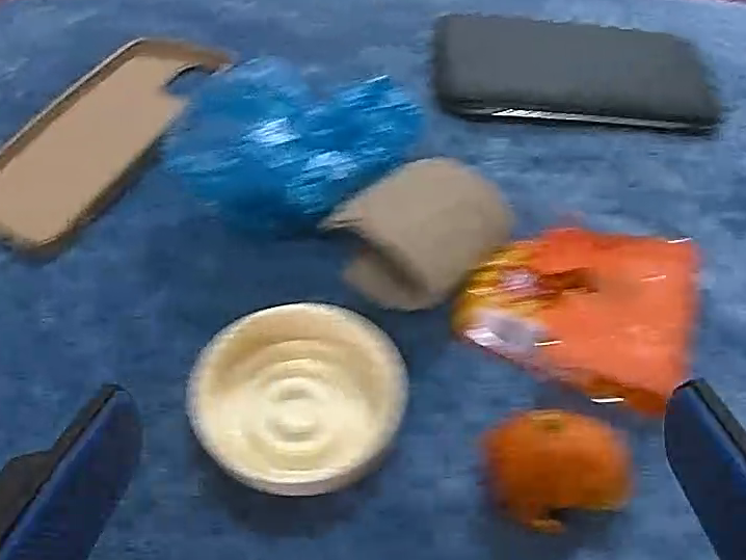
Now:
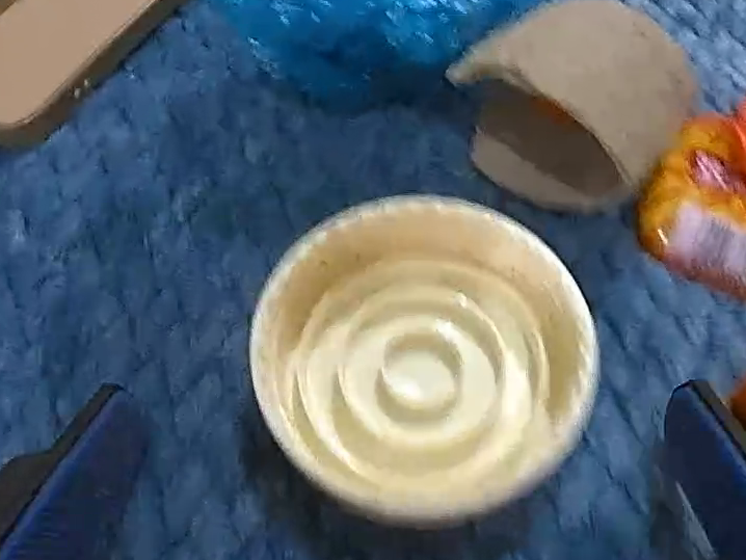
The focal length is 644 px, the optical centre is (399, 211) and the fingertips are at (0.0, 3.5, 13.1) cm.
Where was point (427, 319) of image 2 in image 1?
[300, 378]
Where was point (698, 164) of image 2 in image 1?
[504, 277]
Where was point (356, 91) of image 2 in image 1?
[270, 231]
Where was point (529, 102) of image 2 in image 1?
[369, 244]
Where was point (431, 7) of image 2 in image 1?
[319, 176]
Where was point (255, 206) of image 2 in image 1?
[203, 304]
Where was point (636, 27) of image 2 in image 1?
[462, 183]
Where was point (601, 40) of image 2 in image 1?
[431, 196]
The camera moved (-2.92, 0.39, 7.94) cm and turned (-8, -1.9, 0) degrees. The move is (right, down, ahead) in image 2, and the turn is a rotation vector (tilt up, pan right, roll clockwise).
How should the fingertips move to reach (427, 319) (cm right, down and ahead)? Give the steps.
In image 1: (300, 378)
Lens distortion: small
Without the rotation = (300, 378) rotated by (8, 1.9, 0) degrees = (324, 284)
Shift in x = 324 - 427 = -103 px
Pixels from centre = 324 - 399 = -75 px
Depth = (focal length * move right - pixels from centre * move ahead) / shift = (644 * (-2.92) - (-75) * 7.94) / (-103) = (-1880.48 - (-595.5)) / (-103) = -1284.98 / (-103) = 12.5 cm
Right of the camera = (x - centre x) * depth / focal length = (427 - 399) * 12.5 / 644 = 0.5 cm
Down from the camera = (y - centre y) * depth / focal length = (319 - 211) * 12.5 / 644 = 2.1 cm
From the fingertips = (right, down, depth) - fingertips = (0.5, 2.1, 12.5) - (0.0, 3.5, 13.1) = (0.5, -1.4, -0.6) cm
If I closed now, would that point be between the fingertips? maybe
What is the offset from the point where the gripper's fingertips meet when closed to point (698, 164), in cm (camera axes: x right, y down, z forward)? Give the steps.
In image 1: (504, 277)
Lens distortion: too large to triangulate
Estimated depth: about 14.5 cm
Right of the camera: about 7.3 cm
Down from the camera: about -1.1 cm
From the fingertips = (right, down, depth) - fingertips = (7.3, -1.1, 14.5) - (0.0, 3.5, 13.1) = (7.3, -4.6, 1.4) cm
If I closed now, would that point be between the fingertips? no
